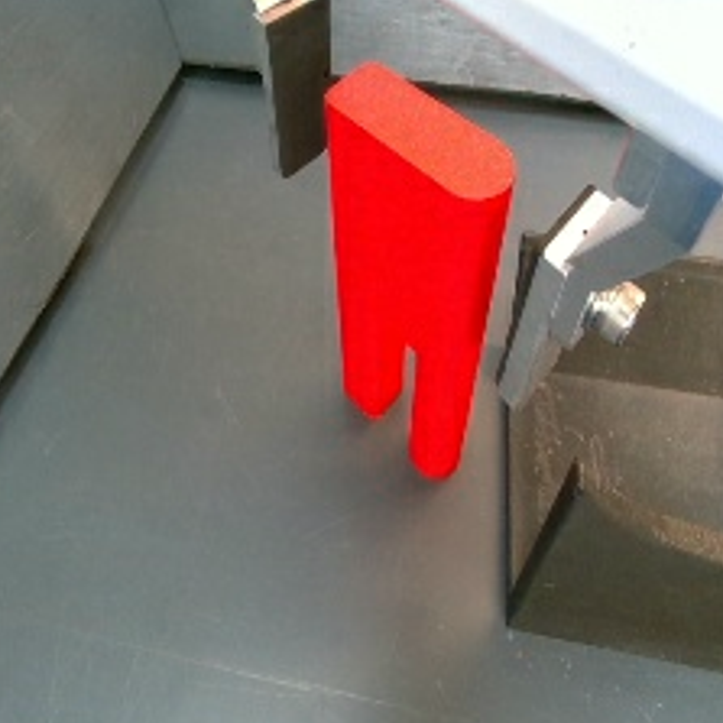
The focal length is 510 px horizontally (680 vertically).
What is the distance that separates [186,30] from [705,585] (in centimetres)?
34.1

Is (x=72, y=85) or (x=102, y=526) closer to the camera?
(x=102, y=526)

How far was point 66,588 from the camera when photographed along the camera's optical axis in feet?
0.58

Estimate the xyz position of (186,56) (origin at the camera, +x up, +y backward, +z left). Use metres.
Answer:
(0.147, -0.322, 0.112)

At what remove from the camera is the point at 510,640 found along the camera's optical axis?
16.6 centimetres

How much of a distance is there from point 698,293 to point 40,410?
10.50 inches

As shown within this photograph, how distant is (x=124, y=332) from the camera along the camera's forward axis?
23.0cm

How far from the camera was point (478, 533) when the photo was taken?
18.3 centimetres

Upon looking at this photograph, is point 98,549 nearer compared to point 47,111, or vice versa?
point 98,549

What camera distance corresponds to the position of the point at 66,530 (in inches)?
7.36

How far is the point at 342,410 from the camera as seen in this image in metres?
0.21

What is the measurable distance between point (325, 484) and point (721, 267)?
162 millimetres

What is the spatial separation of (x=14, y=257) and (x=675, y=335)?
11.00 inches

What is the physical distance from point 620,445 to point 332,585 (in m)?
0.11

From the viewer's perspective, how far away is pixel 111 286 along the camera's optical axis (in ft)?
0.80

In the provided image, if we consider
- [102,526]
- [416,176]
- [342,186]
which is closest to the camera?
[416,176]

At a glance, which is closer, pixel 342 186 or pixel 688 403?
pixel 342 186

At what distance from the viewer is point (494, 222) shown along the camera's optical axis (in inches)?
4.63

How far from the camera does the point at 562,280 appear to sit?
0.11m

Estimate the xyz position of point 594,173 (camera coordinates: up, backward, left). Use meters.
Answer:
(0.077, -0.273, -0.127)

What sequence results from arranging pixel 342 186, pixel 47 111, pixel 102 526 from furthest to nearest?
1. pixel 47 111
2. pixel 102 526
3. pixel 342 186

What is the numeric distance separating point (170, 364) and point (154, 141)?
130mm

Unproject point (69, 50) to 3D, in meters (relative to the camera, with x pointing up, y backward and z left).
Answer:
(0.122, -0.263, 0.153)
